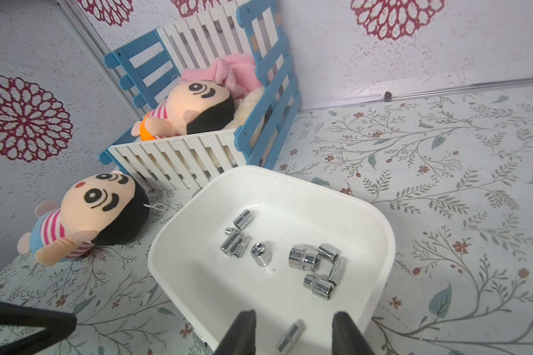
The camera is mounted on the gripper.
Forward distance along the approach axis, fingertips to the single screw at column 289, row 337? In centimeters, please. Tell me briefly.
Looks like 7.9 cm.

What about the toy crib at column 197, row 152, within 21 cm of the jaw tips? Answer yes or no.
No.

By how much, and which way, is the single screw at column 289, row 337 off to the side of the gripper? In centimeters, please. Tell me briefly.
About 0.3 cm left, I think.

Gripper frame: the single screw at column 289, row 337's up/down offset from the tool axis? In centimeters, please. Tell me briefly.
About 12.7 cm down.

